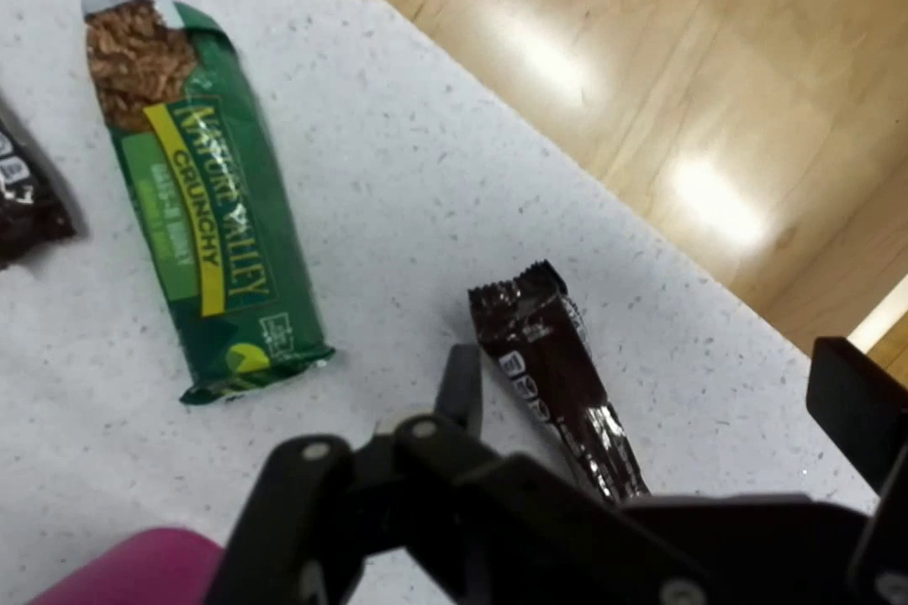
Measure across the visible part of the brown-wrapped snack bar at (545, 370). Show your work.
Physical size ≈ 7.2 cm
Edges: (508, 279), (594, 489)
Size in the image = √((594 - 508)² + (489 - 279)²) = 227 px
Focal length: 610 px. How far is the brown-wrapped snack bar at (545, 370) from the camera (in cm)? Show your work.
Distance = focal length · physical size / size in the image = 610 · 7.2 / 227 = 19.3 cm
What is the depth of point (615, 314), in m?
0.217
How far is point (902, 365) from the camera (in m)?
1.093
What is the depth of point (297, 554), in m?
0.082
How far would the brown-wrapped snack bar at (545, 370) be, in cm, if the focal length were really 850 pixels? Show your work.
Distance = focal length · physical size / size in the image = 850 · 7.2 / 227 = 27.0 cm
